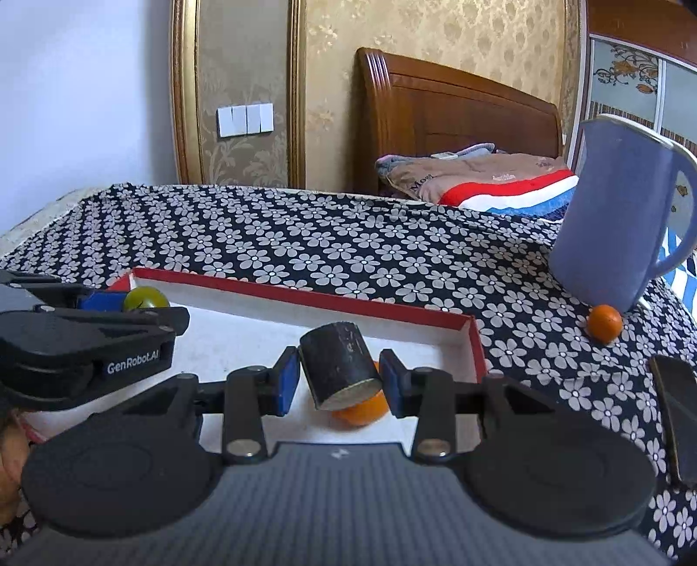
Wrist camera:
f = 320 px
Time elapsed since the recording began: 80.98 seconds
Can you tell how far the surface at (574, 325) is from the camera?
Approximately 28.3 cm
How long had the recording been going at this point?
It had been going for 80.98 seconds.
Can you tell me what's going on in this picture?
A gripper holds a dark cylinder over a white box with a red rim on a flower-patterned cloth, with a blue jug to the right, another gripper to the left and a wooden headboard in the background.
From the camera's point of view, is the surface at (246, 118) or the dark cylinder at (337, 363) farther away?
The surface at (246, 118)
I'm trying to figure out if the surface at (200, 70) or the surface at (523, 112) is closer to the camera. Which?
The surface at (200, 70)
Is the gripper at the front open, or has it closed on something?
Closed on a dark cylinder
Give the depth of the surface at (334, 116) relative to the camera.
Approximately 106.4 cm
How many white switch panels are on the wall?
Three
